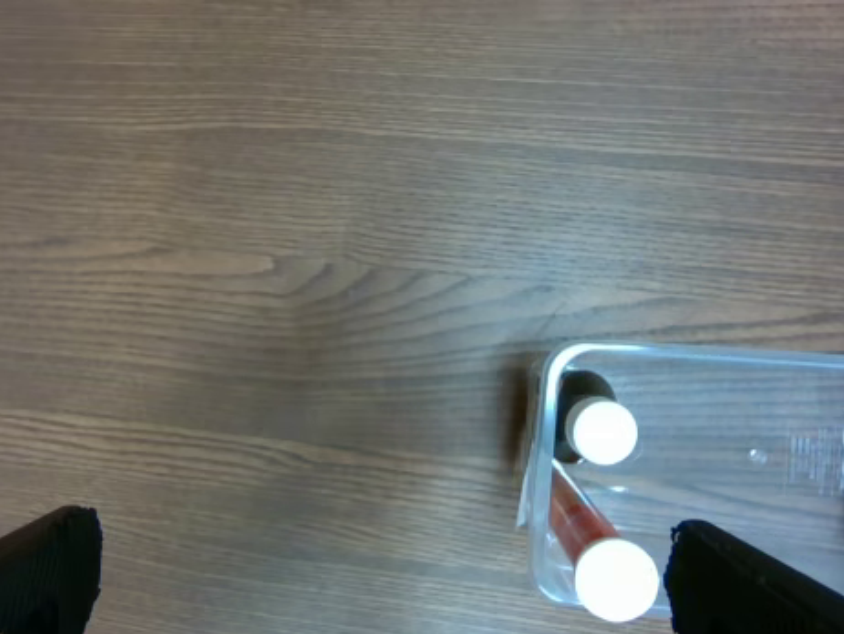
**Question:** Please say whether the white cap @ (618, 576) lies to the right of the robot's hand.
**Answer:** yes

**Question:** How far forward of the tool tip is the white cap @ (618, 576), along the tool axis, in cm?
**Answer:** 10.8 centimetres

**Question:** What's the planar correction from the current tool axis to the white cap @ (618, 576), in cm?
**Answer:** right 10.0 centimetres, down 13.0 centimetres

